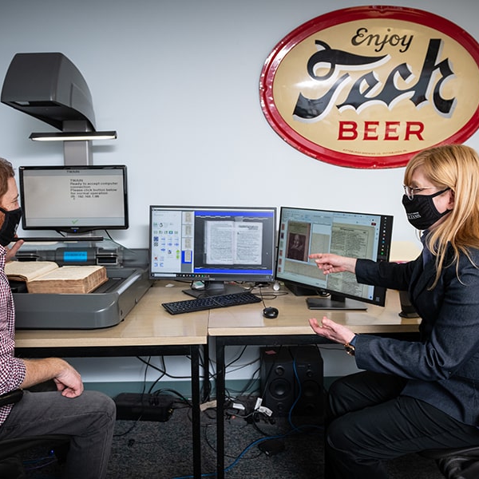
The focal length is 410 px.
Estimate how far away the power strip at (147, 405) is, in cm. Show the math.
Opposite edges: (115, 406), (174, 408)
True size ≈ 32.0 cm
Size in the image = √((174 − 115)² + (408 − 406)²) = 59 px
Depth = focal length × true size / size in the image = 410 × 32.0 / 59 = 222.4 cm
